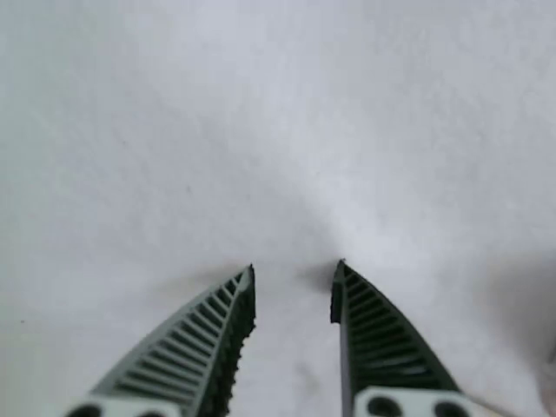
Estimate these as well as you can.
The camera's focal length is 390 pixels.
From where the picture was taken, pixel 163,382 is about 0.078 m away.
Pixel 186,260 appears at a camera distance of 0.127 m.
The actual distance between pixel 103,255 and pixel 372,79 is close to 0.100 m.
The depth of pixel 103,255 is 0.128 m.
From the viewpoint of this photo, pixel 4,56 is 0.118 m away.
